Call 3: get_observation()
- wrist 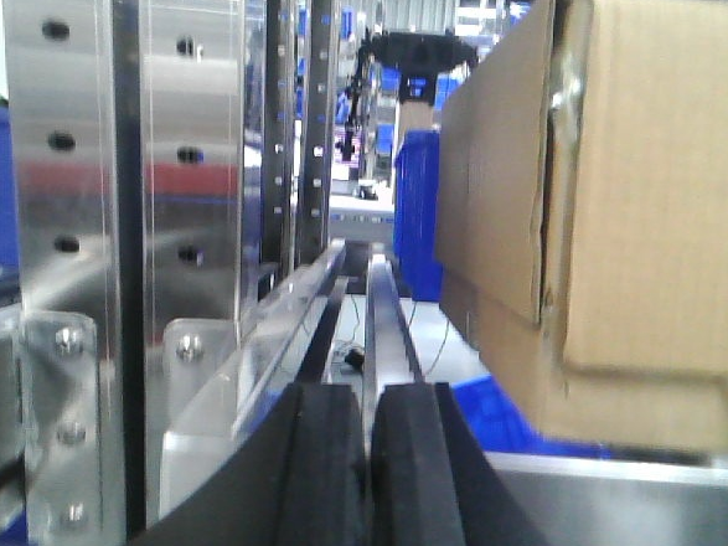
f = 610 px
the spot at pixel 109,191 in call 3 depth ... 29 centimeters.
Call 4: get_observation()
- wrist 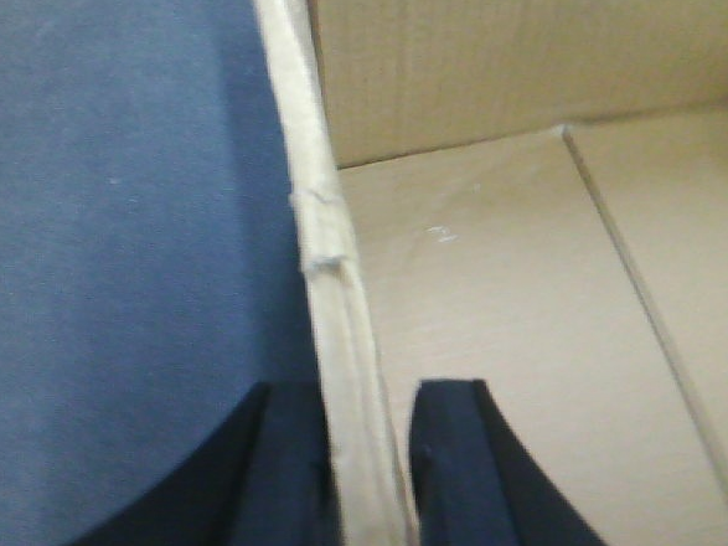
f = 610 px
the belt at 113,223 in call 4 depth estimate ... 35 centimeters.
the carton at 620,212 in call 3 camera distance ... 24 centimeters.
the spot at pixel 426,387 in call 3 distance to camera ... 10 centimeters.
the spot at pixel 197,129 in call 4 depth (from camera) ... 38 centimeters.
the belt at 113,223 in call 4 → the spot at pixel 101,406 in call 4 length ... 11 centimeters.
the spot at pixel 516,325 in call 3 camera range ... 30 centimeters.
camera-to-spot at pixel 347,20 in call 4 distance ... 24 centimeters.
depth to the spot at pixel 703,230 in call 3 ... 25 centimeters.
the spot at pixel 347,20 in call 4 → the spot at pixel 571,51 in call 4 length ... 12 centimeters.
